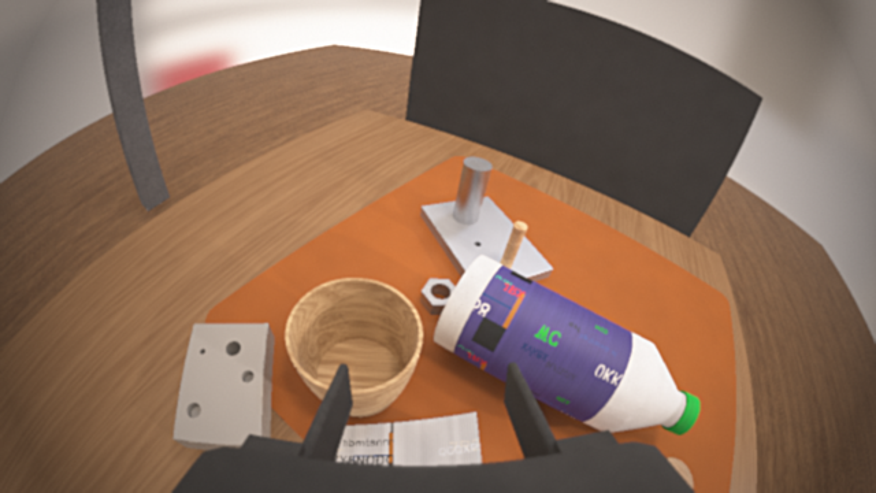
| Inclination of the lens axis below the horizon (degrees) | 41 |
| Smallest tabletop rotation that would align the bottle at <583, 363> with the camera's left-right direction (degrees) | 32 |
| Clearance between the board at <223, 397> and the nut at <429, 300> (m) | 0.12 |
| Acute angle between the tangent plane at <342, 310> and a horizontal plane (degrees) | 83 |
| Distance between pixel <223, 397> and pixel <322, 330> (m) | 0.08 |
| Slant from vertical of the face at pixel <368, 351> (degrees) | 90 |
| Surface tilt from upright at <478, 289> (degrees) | 68 |
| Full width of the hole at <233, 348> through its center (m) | 0.01 |
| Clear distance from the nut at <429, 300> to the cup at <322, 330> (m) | 0.04 |
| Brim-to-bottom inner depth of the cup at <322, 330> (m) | 0.05 |
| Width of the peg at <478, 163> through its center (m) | 0.03 |
